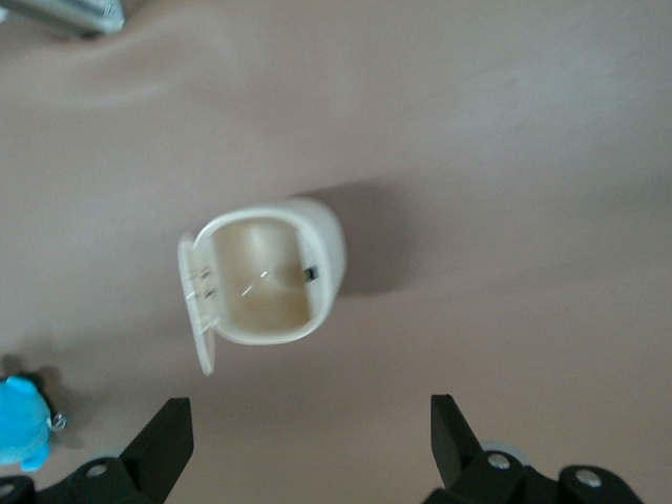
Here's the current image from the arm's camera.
Locate the trash can and estimate the distance from the camera (cm).

276,276, 50.1 cm

Pixel 558,442: more than 20 cm from the lens or not?

yes

